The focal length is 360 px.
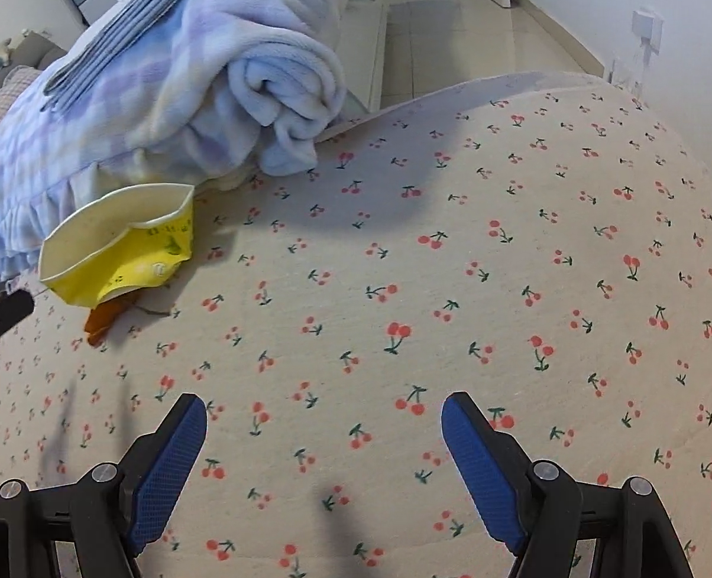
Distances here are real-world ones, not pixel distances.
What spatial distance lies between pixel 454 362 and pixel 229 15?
0.711 feet

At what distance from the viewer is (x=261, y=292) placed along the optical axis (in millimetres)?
226

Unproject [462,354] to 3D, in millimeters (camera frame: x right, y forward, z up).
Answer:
(54, 176, -32)

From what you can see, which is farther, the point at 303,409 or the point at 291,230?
the point at 291,230

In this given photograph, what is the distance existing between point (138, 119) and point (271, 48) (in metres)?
0.13

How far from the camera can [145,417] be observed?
0.20 metres

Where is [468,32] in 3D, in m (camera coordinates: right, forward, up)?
(0.473, 1.151, 1.030)

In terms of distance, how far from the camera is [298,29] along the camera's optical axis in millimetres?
156

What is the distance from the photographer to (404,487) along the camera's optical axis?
0.15 meters

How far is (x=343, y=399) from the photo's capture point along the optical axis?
17.8cm

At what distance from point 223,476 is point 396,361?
112mm

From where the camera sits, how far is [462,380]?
169mm

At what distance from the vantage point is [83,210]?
0.20 metres

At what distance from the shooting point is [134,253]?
0.24 meters

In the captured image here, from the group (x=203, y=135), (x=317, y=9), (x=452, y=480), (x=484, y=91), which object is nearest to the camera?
(x=452, y=480)

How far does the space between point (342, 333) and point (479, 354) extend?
0.244 feet

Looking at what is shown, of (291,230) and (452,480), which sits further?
(291,230)

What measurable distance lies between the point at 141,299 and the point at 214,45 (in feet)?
0.64

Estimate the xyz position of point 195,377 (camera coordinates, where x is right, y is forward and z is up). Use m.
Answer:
(-0.099, 0.205, -0.055)

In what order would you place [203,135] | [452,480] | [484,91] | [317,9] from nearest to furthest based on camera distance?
[452,480], [317,9], [203,135], [484,91]

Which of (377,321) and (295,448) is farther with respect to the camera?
(377,321)

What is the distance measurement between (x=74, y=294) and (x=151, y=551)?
0.19 metres

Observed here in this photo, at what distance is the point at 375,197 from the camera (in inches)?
9.75
